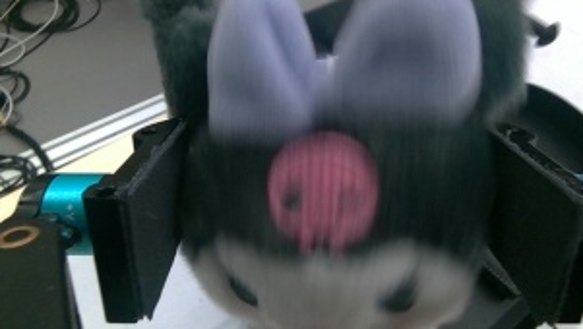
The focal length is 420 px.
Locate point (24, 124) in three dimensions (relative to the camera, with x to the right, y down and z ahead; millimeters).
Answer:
(-682, -102, 1061)

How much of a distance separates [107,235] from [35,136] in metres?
1.15

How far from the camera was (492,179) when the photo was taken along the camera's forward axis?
93mm

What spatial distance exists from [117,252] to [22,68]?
131.7 centimetres

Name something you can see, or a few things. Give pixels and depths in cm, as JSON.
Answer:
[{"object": "dark grey plush toy", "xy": [336, 190], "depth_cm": 8.5}]

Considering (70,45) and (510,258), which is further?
(70,45)

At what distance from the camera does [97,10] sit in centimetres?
127.4

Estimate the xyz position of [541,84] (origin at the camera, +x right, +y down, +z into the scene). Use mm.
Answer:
(232, -75, 385)

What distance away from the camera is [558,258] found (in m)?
0.07

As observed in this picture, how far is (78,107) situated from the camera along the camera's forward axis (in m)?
1.10

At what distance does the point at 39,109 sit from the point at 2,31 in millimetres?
321

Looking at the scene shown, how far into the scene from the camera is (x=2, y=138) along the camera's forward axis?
103.7 centimetres

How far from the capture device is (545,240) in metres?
0.08

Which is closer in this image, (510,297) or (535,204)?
(535,204)

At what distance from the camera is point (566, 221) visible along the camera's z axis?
0.238ft

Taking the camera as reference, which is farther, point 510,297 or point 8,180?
point 8,180

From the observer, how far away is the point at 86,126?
1.07 meters

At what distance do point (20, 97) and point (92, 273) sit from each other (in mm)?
1041
